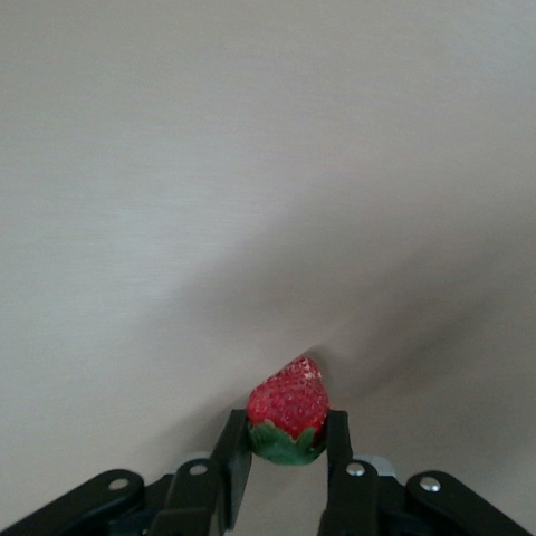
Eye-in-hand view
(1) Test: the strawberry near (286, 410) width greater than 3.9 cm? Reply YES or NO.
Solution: NO
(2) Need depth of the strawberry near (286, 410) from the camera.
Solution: 0.147 m
